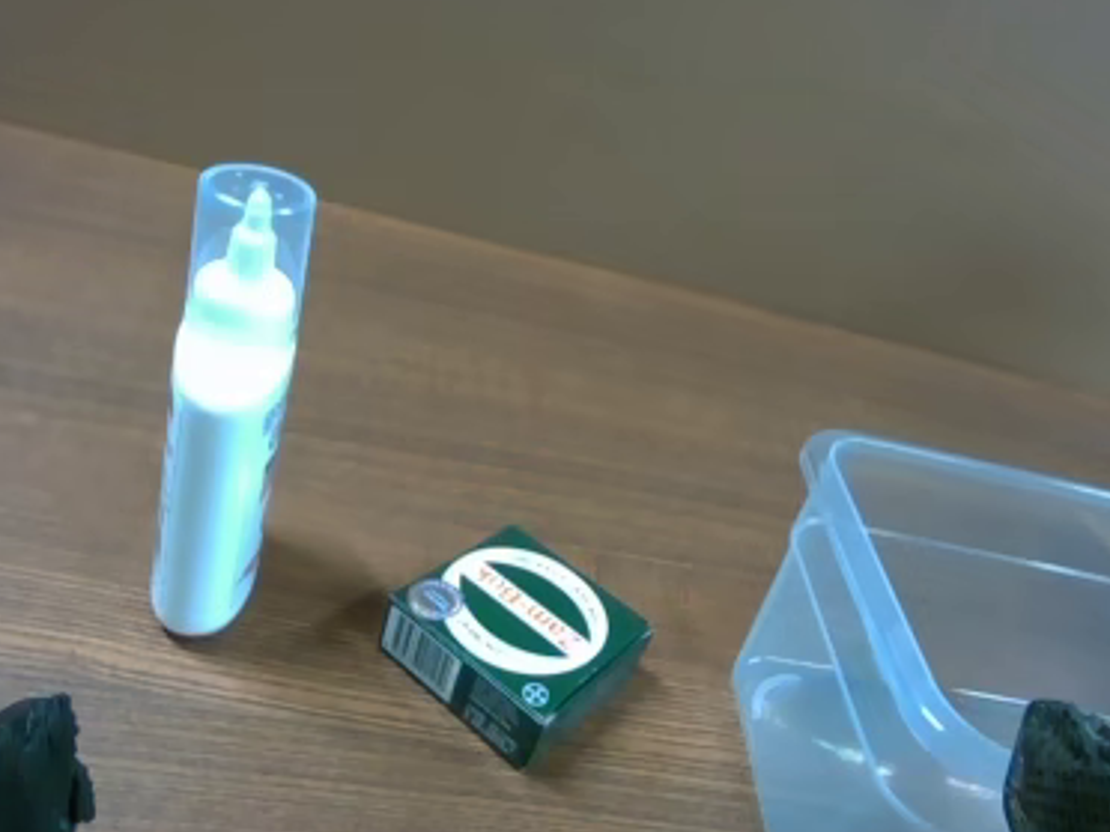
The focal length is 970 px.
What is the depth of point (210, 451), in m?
0.253
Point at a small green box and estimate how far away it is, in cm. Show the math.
Position in the image: (520, 642)
Edge pixels: (439, 569), (595, 708)
Apparent span = √((595 - 439)² + (708 - 569)²) = 209 px
Physical span ≈ 6.6 cm
Depth = focal length · physical span / apparent span = 970 · 6.6 / 209 = 30.6 cm
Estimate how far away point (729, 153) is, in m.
0.585
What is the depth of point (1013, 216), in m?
0.613
